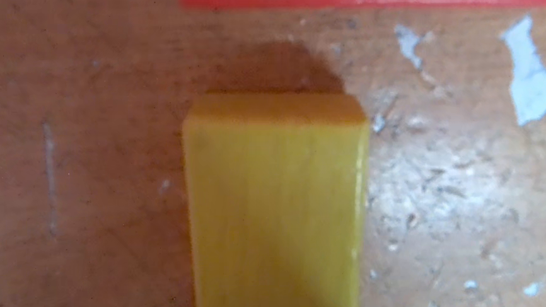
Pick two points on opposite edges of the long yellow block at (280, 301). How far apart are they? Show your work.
Actual size ≈ 2.9 cm
Edges: (196, 301), (357, 301)
Size in the image = 357 − 196 = 161 px
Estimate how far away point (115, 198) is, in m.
0.081
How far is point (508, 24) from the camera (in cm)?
7.7
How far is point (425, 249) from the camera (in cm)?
9.0
